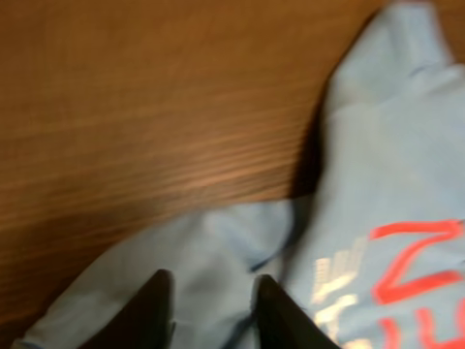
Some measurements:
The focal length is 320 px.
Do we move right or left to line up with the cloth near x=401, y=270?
right
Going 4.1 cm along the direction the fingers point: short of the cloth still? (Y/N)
Y
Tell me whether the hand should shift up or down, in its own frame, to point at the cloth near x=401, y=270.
down
